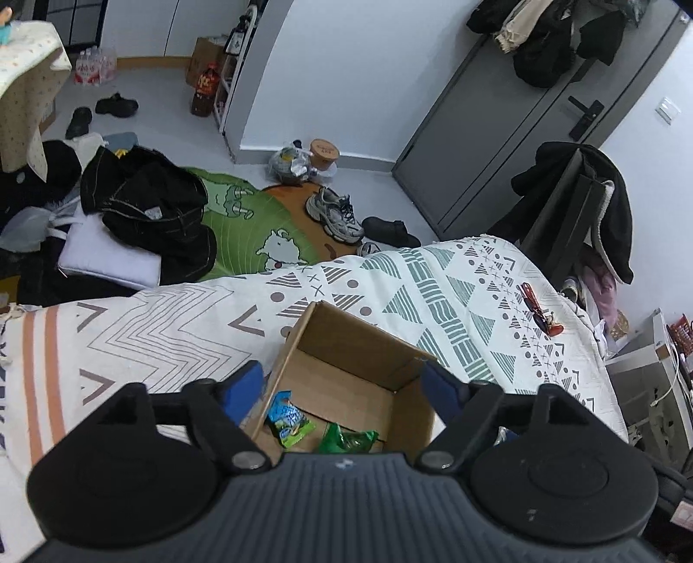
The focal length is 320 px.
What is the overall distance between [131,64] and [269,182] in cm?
153.0

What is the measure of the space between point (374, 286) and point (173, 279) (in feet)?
1.974

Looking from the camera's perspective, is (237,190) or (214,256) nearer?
(214,256)

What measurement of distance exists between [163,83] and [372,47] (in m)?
1.282

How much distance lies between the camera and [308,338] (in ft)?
1.209

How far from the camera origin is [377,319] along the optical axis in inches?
18.44

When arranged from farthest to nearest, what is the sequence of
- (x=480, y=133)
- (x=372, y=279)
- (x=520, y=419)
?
1. (x=480, y=133)
2. (x=372, y=279)
3. (x=520, y=419)

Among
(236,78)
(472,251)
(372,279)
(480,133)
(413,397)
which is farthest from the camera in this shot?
(480,133)

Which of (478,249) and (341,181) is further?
(341,181)

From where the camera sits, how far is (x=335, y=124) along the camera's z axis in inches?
53.30

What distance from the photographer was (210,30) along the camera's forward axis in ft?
4.955

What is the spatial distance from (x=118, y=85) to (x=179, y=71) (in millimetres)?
458

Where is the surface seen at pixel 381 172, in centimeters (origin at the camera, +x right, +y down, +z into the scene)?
(21.8, -66.8, 176.4)

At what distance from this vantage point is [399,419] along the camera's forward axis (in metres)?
0.352

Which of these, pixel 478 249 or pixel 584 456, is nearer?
pixel 584 456

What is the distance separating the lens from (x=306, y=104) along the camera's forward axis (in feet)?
3.931

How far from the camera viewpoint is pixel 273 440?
30.7 cm

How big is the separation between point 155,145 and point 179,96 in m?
0.535

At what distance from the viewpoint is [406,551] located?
0.122 ft

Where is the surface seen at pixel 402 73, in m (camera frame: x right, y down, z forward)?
(0.271, -0.984, 1.223)

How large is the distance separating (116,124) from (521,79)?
1.874 m

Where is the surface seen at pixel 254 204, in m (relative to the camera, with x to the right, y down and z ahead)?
(-0.338, -0.320, 1.166)

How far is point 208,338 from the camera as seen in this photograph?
1.123 feet
